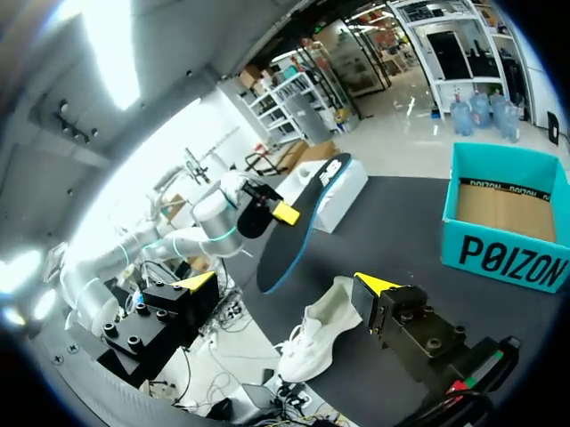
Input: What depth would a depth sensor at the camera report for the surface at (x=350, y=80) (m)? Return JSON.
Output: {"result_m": 4.38}
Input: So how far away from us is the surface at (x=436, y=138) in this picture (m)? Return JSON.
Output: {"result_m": 1.65}
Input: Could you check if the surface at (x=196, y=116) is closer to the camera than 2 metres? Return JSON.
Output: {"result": false}
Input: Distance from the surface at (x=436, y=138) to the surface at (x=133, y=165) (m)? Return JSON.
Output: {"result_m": 5.86}
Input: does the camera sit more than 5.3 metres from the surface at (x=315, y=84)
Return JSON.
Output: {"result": false}
